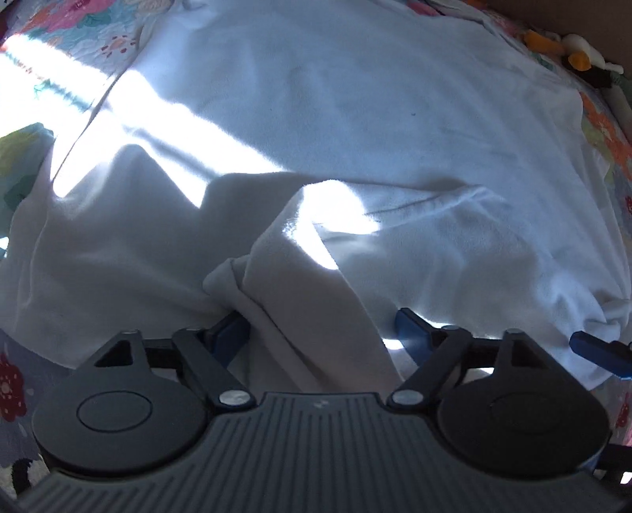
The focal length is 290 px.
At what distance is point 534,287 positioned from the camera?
0.159 m

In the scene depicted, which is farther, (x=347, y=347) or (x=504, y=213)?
(x=504, y=213)

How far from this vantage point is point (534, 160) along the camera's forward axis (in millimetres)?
231

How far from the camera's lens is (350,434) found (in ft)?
0.167

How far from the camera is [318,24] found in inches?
9.48

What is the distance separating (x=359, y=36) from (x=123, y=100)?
0.229m

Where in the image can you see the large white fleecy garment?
(355, 118)

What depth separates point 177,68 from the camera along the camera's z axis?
0.656 feet

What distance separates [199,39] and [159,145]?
138 millimetres

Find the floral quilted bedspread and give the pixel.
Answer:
[79,23]

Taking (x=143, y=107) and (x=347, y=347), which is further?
(x=143, y=107)

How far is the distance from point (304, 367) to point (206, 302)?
0.195 ft

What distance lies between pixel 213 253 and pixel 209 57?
0.184 metres

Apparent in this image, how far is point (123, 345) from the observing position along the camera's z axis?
0.079 meters

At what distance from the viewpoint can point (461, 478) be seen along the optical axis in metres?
0.034

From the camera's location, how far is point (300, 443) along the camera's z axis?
49mm

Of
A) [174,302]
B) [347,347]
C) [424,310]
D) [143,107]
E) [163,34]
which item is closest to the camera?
[347,347]

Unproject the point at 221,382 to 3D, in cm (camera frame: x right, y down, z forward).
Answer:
(-2.4, 3.4, 6.4)

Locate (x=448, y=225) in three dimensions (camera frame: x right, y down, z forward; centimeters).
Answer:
(8.4, -1.2, 17.8)
